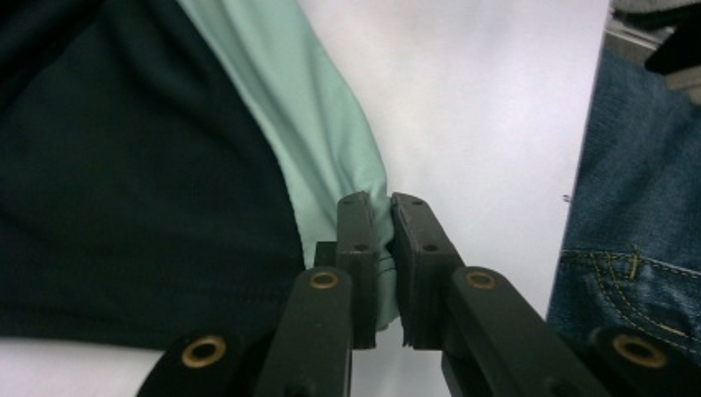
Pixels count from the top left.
Pixel [308, 364] nearer to the lens than pixel [30, 343]? Reply YES or NO.

YES

I'd like the distance from the camera to pixel [10, 167].

12.5 cm

Is pixel [47, 209] nearer to the point the photo was taken from than pixel [577, 110]? Reply YES or NO.

YES

I want to know how far pixel [338, 296] is from the camera.

6.4 cm

Work out how far pixel [55, 37] is from the camera's viewpoint.

14.2 cm

